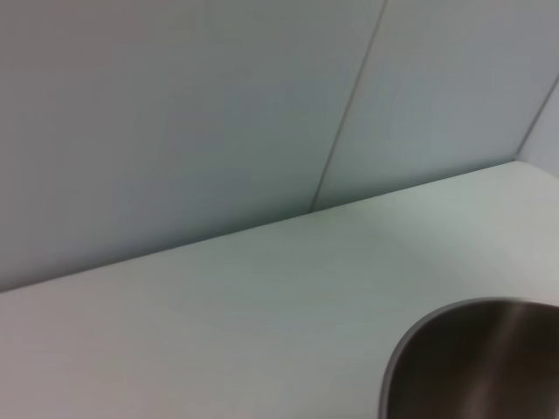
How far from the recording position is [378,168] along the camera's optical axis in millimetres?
525

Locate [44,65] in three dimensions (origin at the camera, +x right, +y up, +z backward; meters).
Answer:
(-0.112, 0.072, -0.263)

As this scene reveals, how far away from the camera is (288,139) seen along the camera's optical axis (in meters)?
0.413

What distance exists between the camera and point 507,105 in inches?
24.68

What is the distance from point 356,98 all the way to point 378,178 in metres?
0.122

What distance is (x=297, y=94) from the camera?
389mm

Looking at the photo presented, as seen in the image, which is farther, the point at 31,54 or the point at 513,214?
the point at 513,214

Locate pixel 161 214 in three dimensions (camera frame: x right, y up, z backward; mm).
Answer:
(-79, -2, -372)

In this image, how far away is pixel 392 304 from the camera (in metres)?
0.391

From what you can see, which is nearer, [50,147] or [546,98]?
[50,147]

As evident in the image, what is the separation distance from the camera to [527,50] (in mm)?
576

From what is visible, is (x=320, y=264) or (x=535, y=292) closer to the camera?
(x=320, y=264)

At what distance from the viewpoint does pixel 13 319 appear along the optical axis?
295 mm

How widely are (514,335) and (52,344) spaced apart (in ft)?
0.786

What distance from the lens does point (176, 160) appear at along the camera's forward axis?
13.88 inches

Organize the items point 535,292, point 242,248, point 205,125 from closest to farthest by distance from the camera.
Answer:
point 205,125, point 242,248, point 535,292

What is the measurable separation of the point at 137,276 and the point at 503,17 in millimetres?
410

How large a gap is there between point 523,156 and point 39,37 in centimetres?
66.7

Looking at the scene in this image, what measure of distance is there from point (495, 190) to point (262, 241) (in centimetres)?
34.0

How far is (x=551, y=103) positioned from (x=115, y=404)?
2.160 ft

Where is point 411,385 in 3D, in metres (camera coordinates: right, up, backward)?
(0.062, -0.079, -0.242)

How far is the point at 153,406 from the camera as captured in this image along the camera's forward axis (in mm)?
271

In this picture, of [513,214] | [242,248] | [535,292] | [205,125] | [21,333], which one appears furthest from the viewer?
[513,214]
